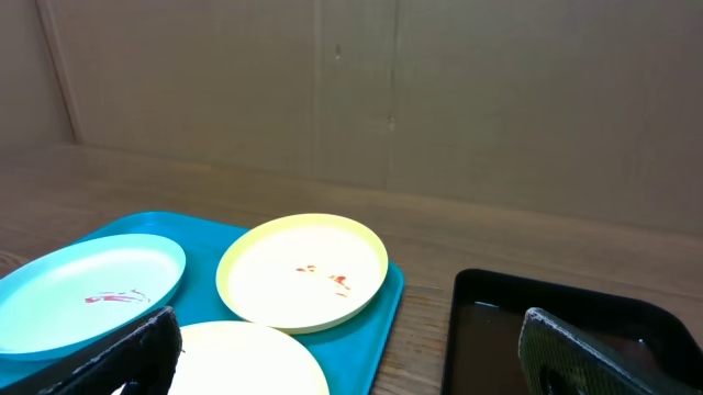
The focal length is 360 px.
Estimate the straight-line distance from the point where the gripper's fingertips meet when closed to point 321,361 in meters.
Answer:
0.236

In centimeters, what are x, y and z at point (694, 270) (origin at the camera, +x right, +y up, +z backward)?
(42.6, -9.2, -43.5)

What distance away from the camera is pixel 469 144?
580 mm

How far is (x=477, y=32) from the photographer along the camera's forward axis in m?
0.521

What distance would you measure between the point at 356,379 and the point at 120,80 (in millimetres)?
835

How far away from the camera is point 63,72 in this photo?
0.852 metres

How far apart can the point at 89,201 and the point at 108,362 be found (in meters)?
0.661

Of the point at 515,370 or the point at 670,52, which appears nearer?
the point at 515,370

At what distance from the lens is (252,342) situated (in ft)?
0.996

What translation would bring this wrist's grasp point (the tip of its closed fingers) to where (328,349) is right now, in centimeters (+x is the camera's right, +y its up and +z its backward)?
(-1.7, -10.2, -22.2)

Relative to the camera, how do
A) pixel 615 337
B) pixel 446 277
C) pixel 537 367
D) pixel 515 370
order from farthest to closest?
pixel 446 277
pixel 615 337
pixel 515 370
pixel 537 367

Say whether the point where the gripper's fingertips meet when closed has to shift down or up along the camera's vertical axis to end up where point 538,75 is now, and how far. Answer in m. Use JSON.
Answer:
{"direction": "up", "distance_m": 0.210}

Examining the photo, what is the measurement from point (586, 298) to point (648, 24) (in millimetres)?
375

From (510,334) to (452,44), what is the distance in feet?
1.363

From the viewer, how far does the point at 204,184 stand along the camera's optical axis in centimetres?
67.0

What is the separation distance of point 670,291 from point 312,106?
568 mm

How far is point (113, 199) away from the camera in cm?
60.9

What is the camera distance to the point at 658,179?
0.505 metres

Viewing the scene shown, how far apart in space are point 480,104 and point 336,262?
1.119 ft

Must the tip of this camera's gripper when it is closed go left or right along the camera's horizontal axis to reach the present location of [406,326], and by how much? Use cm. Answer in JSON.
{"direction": "right", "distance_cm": 5.7}

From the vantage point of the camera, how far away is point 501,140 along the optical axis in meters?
0.561

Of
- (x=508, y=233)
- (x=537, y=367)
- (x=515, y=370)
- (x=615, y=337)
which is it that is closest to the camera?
(x=537, y=367)

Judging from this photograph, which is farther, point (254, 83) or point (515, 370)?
point (254, 83)

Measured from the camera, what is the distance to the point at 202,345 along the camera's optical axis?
302 mm

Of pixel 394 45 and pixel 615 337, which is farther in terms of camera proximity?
pixel 394 45

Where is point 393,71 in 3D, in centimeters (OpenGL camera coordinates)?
(7.4, 20.3, -58.3)

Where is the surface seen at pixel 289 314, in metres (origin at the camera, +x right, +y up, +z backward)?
(-0.057, -0.115, -0.345)
